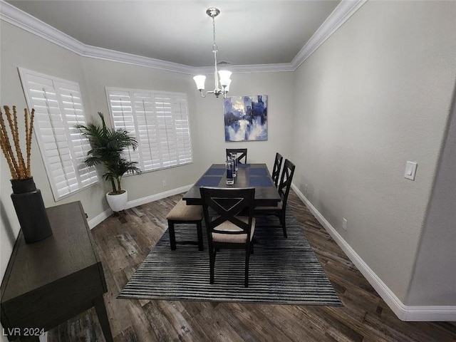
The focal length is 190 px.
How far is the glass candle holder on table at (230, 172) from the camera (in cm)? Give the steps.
Edges: (229, 157), (229, 185)
True span ≈ 35.8 cm
Span in pixels = 185 − 157 = 28 px
Depth = focal length × true span ÷ span in pixels = 190 × 35.8 ÷ 28 = 242.9 cm
